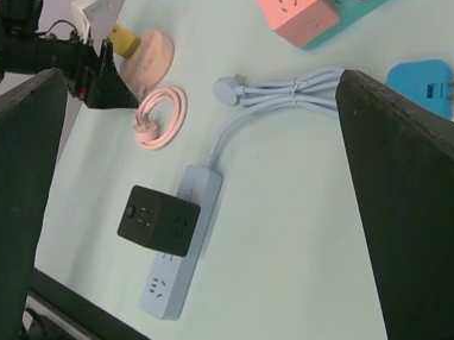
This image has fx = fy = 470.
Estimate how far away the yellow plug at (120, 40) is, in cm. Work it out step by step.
Actual size ≈ 4.7 cm
Endpoints: (110, 34), (135, 50)
Size in the image = √((135 − 110)² + (50 − 34)²) = 30 px
Distance = focal length × actual size / size in the image = 470 × 4.7 / 30 = 73.6 cm
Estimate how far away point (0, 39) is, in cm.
61.3
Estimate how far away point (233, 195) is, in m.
0.519
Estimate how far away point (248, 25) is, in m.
0.622
